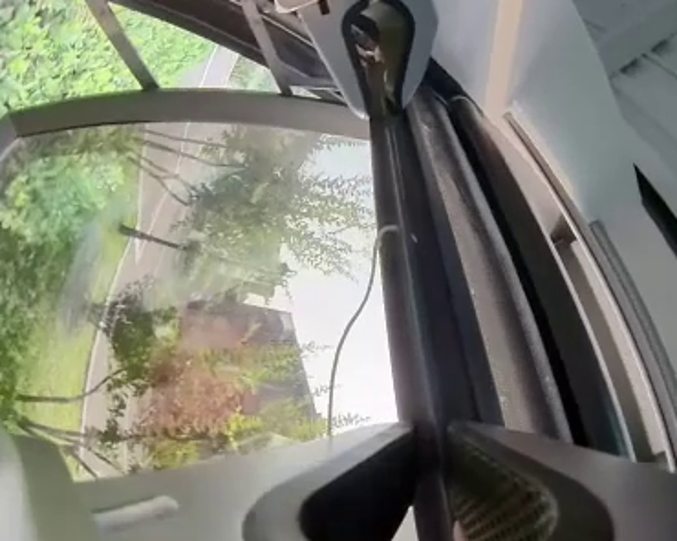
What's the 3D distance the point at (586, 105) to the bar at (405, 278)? 586mm
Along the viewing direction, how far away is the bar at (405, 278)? 132mm
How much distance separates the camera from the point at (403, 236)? 141mm
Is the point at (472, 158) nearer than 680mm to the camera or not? yes
